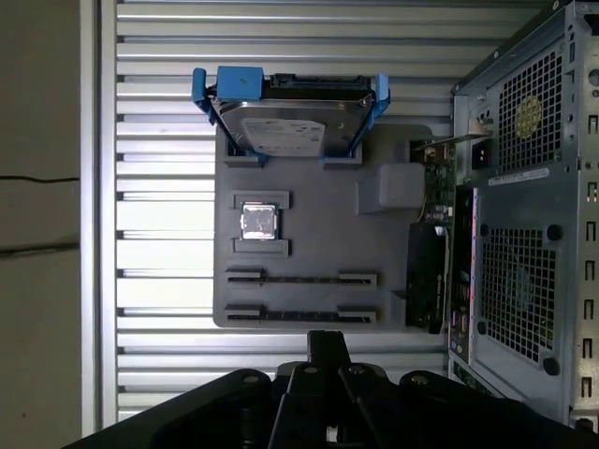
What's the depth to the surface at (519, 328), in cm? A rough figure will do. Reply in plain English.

The distance from the camera to the surface at (519, 328) is 26 centimeters.

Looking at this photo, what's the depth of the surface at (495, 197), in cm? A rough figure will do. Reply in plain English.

The surface at (495, 197) sits 29 centimeters from the camera.

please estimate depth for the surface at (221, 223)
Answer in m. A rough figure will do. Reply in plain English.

The camera is separated from the surface at (221, 223) by 0.37 meters.

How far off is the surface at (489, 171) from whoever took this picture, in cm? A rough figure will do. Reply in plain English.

The distance from the camera to the surface at (489, 171) is 33 centimeters.

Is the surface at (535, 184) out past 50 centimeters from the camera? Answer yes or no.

no

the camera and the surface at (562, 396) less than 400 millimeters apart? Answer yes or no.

yes

